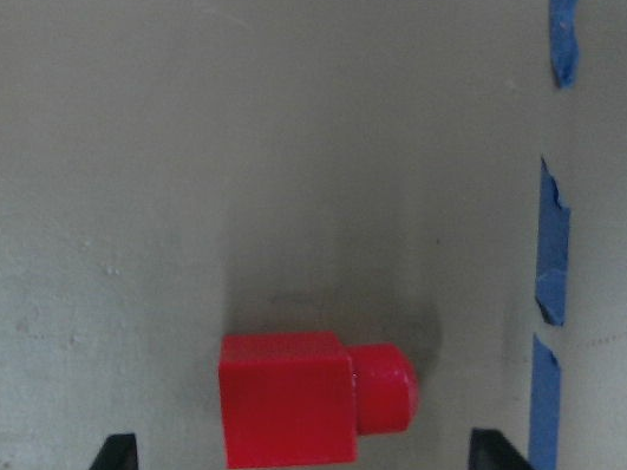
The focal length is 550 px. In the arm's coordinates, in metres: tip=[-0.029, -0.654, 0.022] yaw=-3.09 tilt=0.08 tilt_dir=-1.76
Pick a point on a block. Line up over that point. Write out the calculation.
Block: at (295, 402)
Spot straight below the gripper: (300, 446)
Offset right in the image ≈ -0.002 m
Offset up in the image ≈ 0.016 m
Image right, in the arm's axes = (cos(yaw), sin(yaw)) = (cos(-3.09), sin(-3.09)) = (-0.999, -0.052)
Image up, in the arm's axes = (-sin(yaw), cos(yaw)) = (0.052, -0.999)
Move = offset right * image right + offset up * image up = -0.002 * (-0.999, -0.052) + 0.016 * (0.052, -0.999) = (0.003, -0.016) m
New position = tip + move = (-0.029, -0.654) + (0.003, -0.016) = (-0.026, -0.670) m
Length of the move = sqrt(0.003^2 + (-0.016)^2) = 0.016 m
Already lined up (within 0.02 m)? 0.016 < 0.02, so yes
